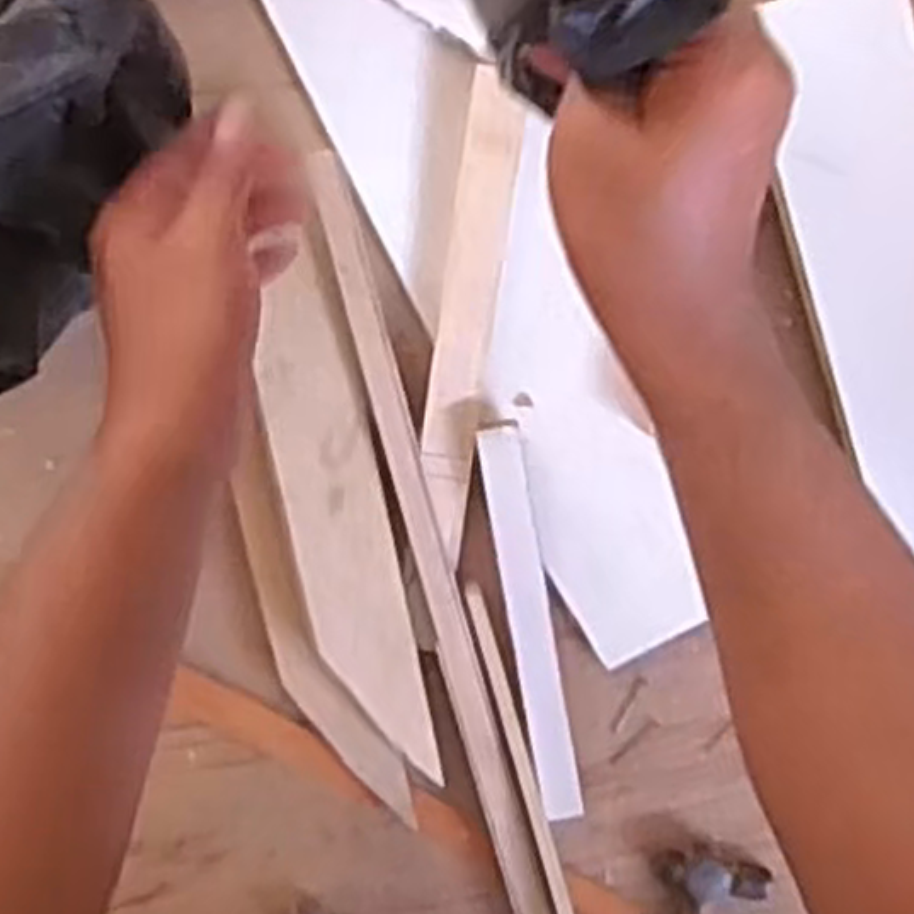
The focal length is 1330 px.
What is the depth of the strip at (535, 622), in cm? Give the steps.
Endpoints: (496, 425), (565, 821)
True span ≈ 19.9 cm
Apparent span = √((565 - 496)² + (821 - 425)²) = 402 px
Depth = focal length · true span / apparent span = 1330 · 19.9 / 402 = 65.8 cm
